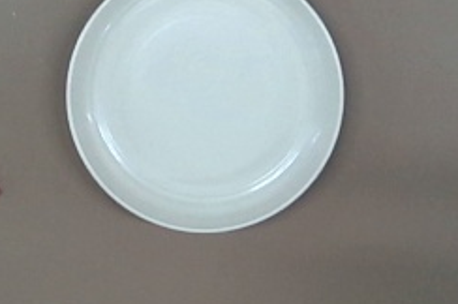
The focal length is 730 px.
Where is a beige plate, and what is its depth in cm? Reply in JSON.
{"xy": [205, 96], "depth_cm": 53.8}
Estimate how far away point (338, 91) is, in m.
0.519
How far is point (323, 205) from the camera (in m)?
0.557
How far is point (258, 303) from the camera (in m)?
0.571
